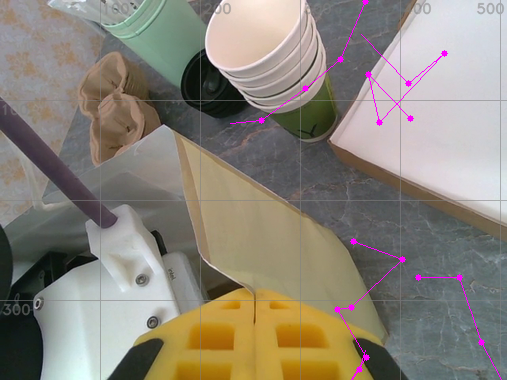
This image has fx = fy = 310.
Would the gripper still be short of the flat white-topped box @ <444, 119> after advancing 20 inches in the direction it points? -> no
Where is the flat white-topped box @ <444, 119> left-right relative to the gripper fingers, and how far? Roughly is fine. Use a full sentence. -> The lateral shift required before the jaws line up with the flat white-topped box @ <444, 119> is 7 inches right.
